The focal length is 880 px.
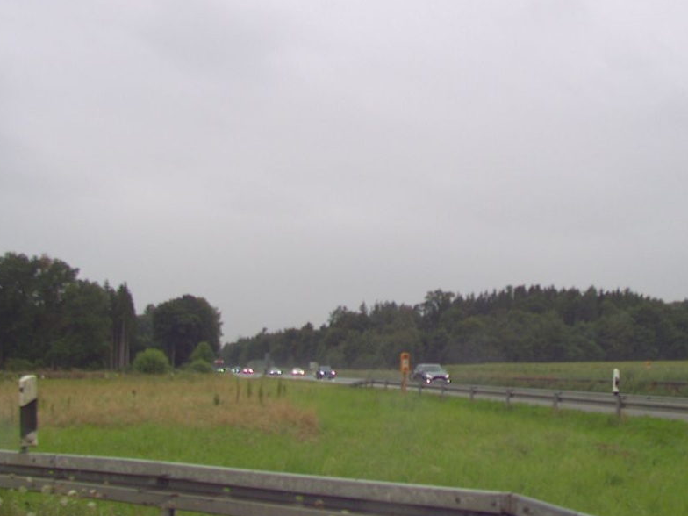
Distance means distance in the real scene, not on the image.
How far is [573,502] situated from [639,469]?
240 centimetres

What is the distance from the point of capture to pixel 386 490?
29.3ft

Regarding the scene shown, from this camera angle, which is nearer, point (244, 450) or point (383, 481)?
point (383, 481)

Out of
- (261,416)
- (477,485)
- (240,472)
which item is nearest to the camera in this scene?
(477,485)

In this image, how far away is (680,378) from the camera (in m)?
42.3

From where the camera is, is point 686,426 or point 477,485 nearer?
point 477,485

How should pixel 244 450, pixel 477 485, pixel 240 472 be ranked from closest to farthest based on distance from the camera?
pixel 477 485 → pixel 240 472 → pixel 244 450

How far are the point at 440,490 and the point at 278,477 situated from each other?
5.81ft

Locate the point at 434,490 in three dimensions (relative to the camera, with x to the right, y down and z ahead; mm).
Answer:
(901, 2237, 8476)

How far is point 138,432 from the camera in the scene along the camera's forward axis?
15.3 meters

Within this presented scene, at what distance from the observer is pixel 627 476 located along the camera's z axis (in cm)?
1020

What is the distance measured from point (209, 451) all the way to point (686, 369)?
3715 centimetres

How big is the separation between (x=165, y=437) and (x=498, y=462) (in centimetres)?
638

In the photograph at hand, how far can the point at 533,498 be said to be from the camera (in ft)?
27.9

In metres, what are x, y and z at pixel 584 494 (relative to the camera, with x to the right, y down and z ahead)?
(2.58, 2.45, 9.05)

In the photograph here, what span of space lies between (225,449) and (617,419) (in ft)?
39.6

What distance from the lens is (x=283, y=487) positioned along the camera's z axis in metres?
9.37

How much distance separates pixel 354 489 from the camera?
29.0 ft

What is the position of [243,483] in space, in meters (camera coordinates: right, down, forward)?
(-1.04, 2.29, 9.05)

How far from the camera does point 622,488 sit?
952cm

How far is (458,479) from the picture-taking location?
9.25 metres

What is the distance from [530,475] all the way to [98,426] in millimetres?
10251

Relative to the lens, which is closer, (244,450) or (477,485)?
(477,485)
